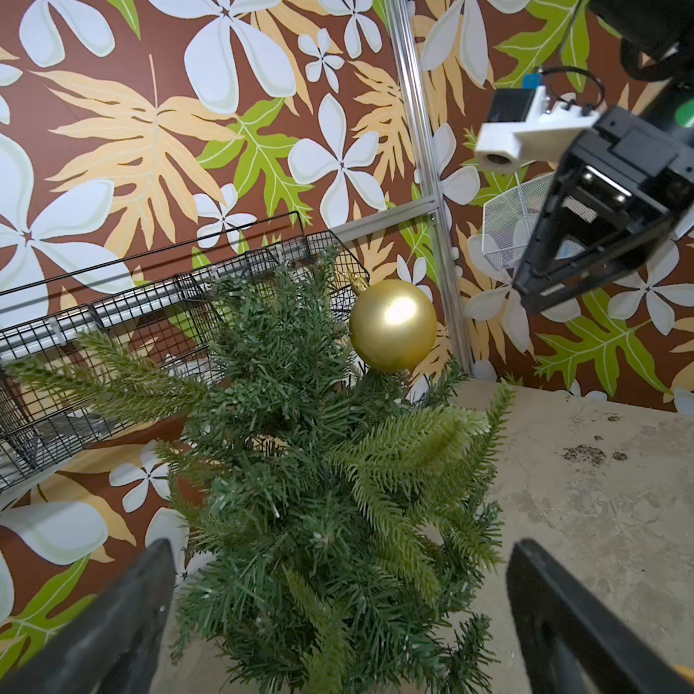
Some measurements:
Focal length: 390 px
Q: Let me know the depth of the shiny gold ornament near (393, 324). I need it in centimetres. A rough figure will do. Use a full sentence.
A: Seen from the camera, the shiny gold ornament near (393, 324) lies at a depth of 24 centimetres.
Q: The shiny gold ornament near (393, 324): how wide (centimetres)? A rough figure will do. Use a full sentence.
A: Side to side, the width of the shiny gold ornament near (393, 324) is about 5 centimetres.
